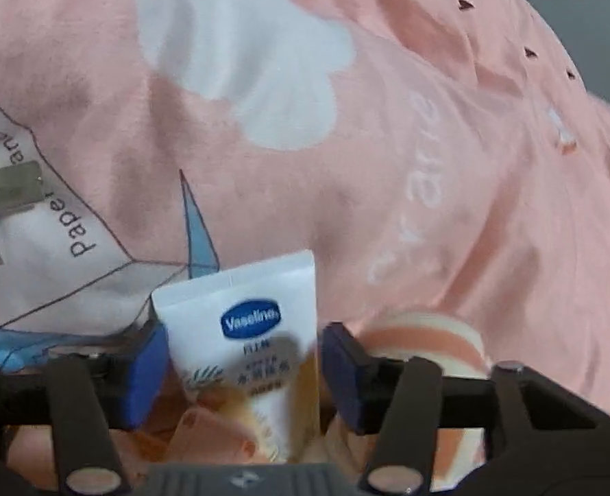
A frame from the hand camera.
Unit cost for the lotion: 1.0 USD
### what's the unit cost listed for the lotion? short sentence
The listed unit cost is 1.0 USD.

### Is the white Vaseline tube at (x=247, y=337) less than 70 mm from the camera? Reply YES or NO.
NO.

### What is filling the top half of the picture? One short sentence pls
It's pink fabric with a printed pattern.

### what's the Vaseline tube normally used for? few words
moisturizing skin

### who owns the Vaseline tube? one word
Unknown

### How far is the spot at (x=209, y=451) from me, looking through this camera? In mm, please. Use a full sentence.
The spot at (x=209, y=451) lies at roughly 168 mm from the camera.

